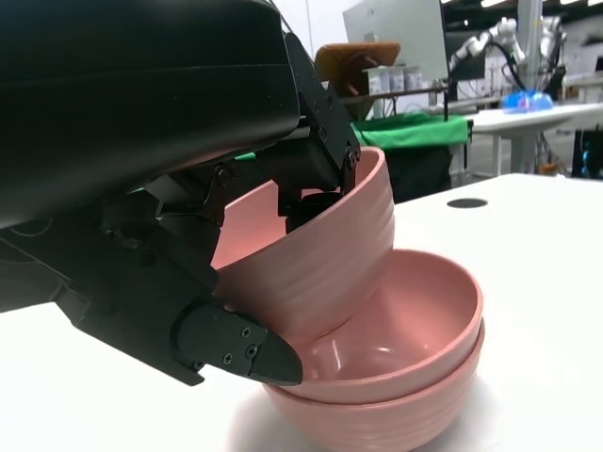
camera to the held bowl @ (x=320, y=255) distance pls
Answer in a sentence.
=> In this image, the depth of the held bowl @ (x=320, y=255) is roughly 12.6 centimetres.
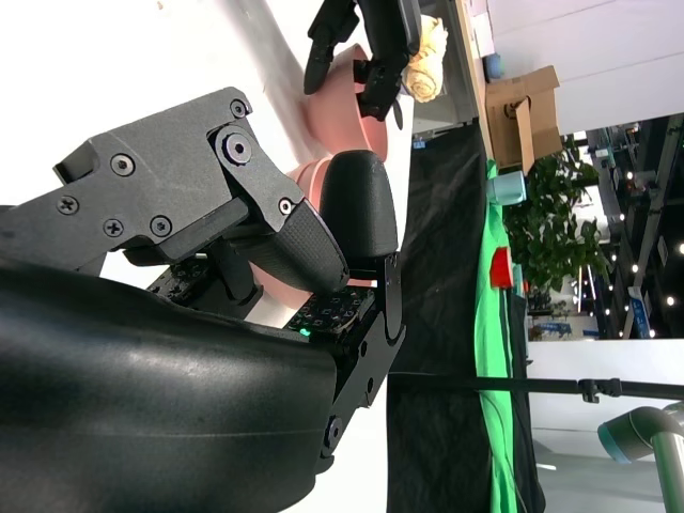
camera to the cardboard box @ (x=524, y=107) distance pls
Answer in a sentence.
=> In this image, the depth of the cardboard box @ (x=524, y=107) is roughly 167.1 centimetres.
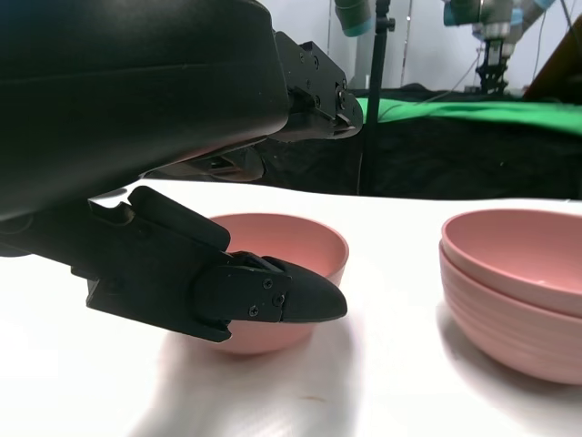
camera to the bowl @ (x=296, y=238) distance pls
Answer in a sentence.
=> In this image, the depth of the bowl @ (x=296, y=238) is roughly 26.3 centimetres.
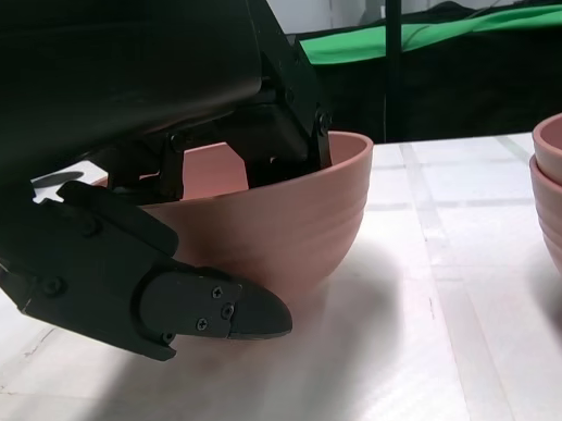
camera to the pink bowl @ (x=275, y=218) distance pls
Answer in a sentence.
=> In this image, the depth of the pink bowl @ (x=275, y=218) is roughly 11.9 centimetres.
